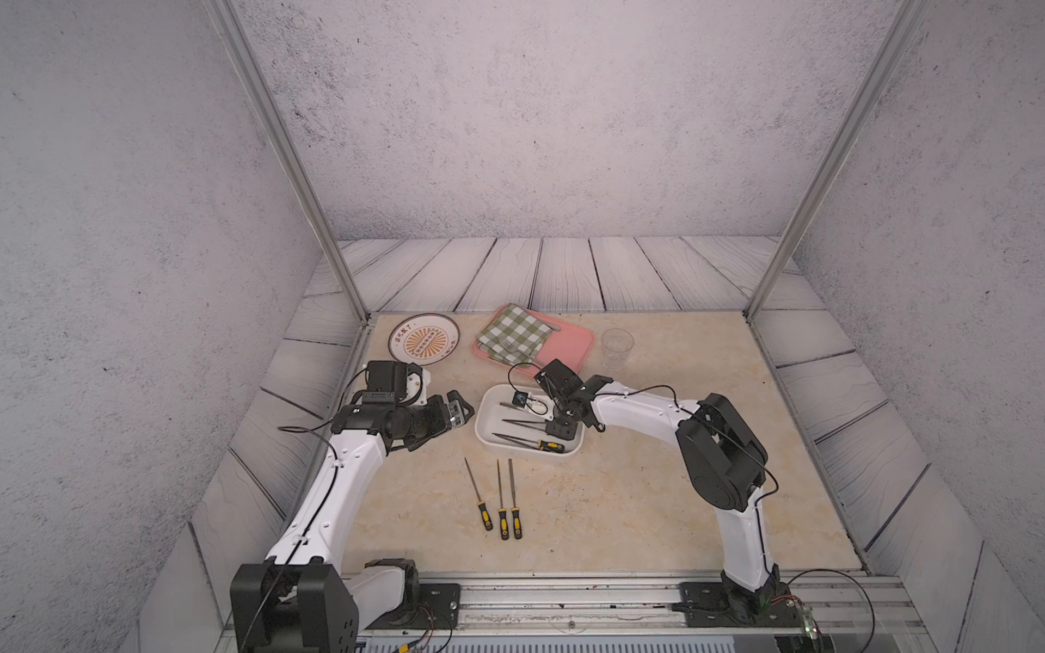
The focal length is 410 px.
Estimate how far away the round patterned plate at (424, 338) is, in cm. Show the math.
Real size ≈ 20.3 cm
Endpoints: (388, 341), (460, 335)
Apparent size = √((460 - 388)² + (341 - 335)²) = 72 px
Distance = focal length × real size / apparent size = 410 × 20.3 / 72 = 115.6 cm
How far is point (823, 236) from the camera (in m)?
0.969
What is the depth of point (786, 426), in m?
0.995
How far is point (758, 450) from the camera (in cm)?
55.1
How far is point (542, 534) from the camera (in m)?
0.836
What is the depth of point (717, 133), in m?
0.887
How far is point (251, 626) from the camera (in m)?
0.389
